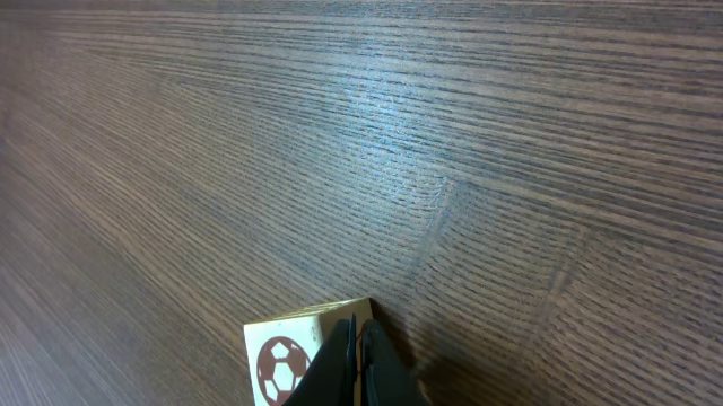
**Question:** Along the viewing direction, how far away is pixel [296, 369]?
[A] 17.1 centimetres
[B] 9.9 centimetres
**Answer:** [B] 9.9 centimetres

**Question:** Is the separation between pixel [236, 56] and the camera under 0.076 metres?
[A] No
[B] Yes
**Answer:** [A] No

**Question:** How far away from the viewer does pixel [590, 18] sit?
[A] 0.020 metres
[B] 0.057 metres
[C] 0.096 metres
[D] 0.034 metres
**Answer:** [C] 0.096 metres

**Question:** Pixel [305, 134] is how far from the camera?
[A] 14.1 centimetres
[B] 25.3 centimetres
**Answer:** [A] 14.1 centimetres

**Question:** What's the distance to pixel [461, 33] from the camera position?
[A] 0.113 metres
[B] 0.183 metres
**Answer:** [A] 0.113 metres

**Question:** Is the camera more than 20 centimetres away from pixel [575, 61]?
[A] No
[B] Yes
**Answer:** [A] No

